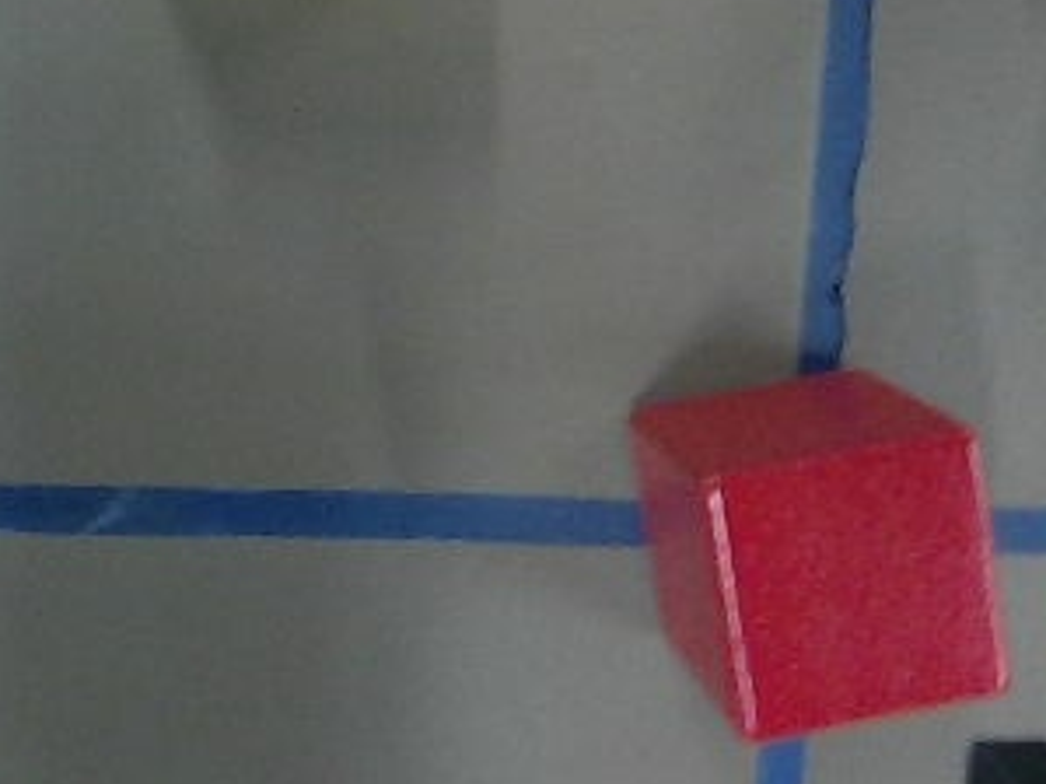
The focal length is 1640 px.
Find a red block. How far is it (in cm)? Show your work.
Pixel: (816, 509)
Endpoints: (793, 383), (852, 718)
Size in pixels = sqrt((852 - 793)^2 + (718 - 383)^2) = 340 px
True size ≈ 6.2 cm
Distance = focal length * true size / size in pixels = 1640 * 6.2 / 340 = 29.9 cm
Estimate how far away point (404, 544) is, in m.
0.33
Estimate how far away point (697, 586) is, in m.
0.30
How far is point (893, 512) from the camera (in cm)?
28.3
